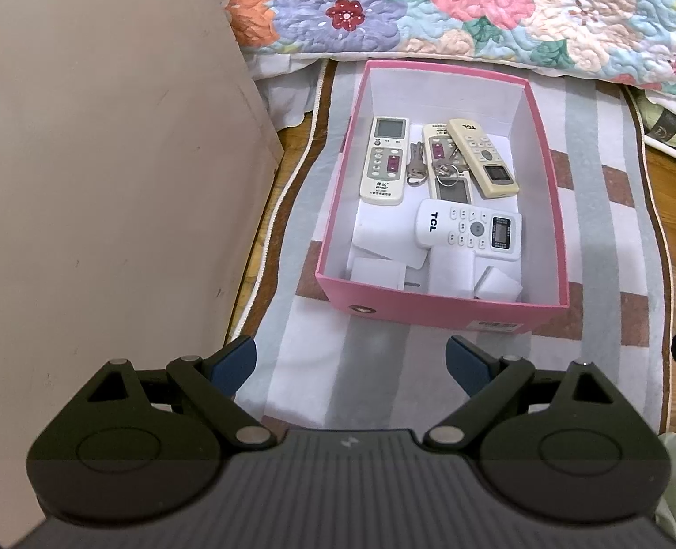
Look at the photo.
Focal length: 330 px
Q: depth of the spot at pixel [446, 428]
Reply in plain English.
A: In camera coordinates, the spot at pixel [446, 428] has a depth of 6.2 centimeters.
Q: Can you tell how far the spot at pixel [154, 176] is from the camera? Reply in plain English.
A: The distance between the camera and the spot at pixel [154, 176] comes out to 22.7 centimeters.
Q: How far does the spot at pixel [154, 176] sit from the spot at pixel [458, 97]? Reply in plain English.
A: The distance of the spot at pixel [458, 97] from the spot at pixel [154, 176] is about 34.9 centimeters.
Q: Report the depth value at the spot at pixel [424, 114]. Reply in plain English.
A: From the viewpoint of this photo, the spot at pixel [424, 114] is 39.1 centimeters away.
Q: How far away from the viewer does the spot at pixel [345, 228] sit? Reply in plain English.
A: The distance from the camera to the spot at pixel [345, 228] is 33.9 centimeters.
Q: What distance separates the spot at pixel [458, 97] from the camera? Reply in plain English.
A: Relative to the camera, the spot at pixel [458, 97] sits at a depth of 35.4 centimeters.
